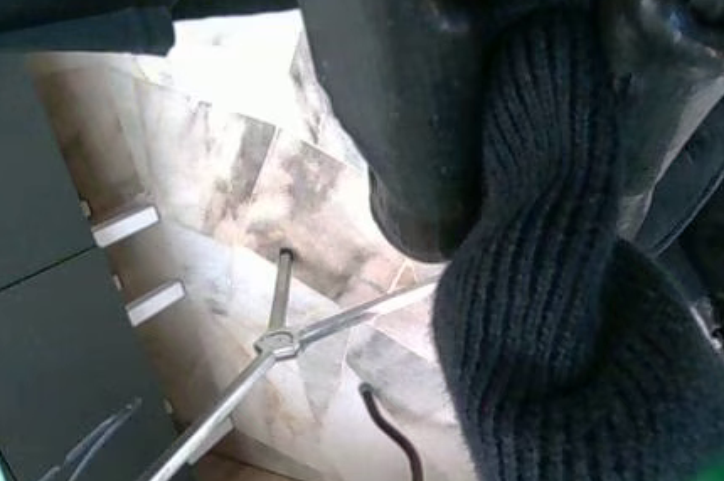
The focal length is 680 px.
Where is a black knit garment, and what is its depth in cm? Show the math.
Location: (595, 397)
Edge pixels: (437, 350), (670, 281)
Apparent size = √((670 - 437)² + (350 - 281)²) = 243 px
Actual size ≈ 2.2 cm
Distance = focal length · actual size / apparent size = 680 · 2.2 / 243 = 6.2 cm
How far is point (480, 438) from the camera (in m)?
0.060
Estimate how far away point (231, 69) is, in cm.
109.4
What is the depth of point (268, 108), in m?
1.101
